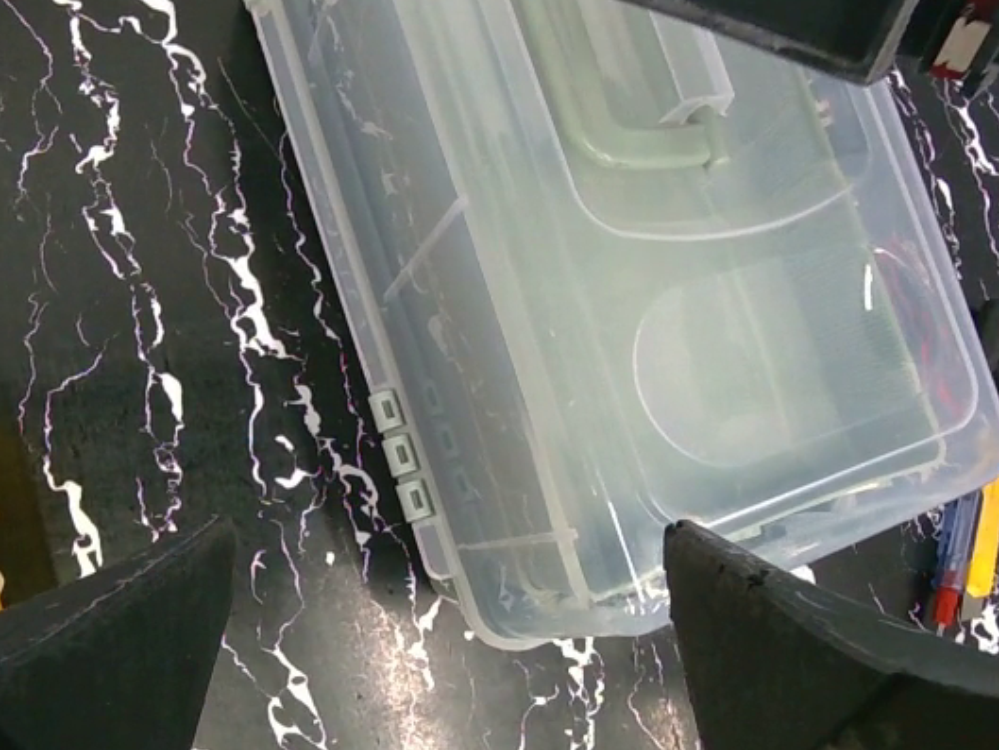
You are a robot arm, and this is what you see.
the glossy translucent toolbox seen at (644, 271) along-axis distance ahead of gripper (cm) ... 12
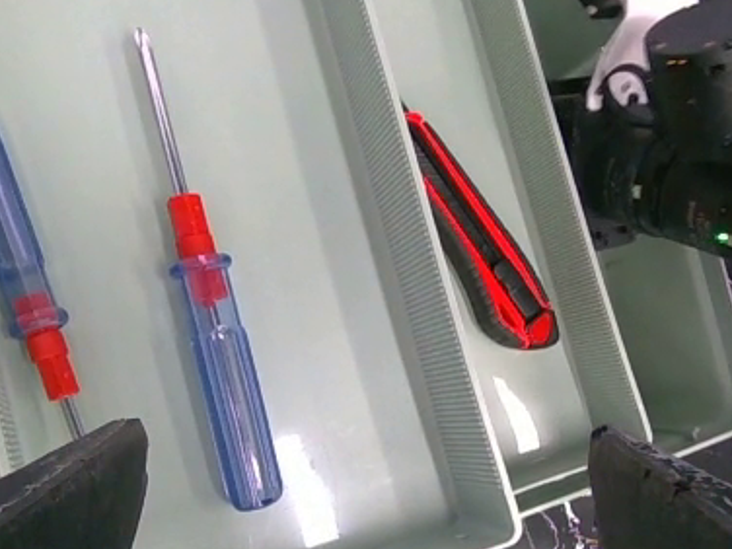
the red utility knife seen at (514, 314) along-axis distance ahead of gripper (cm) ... 19
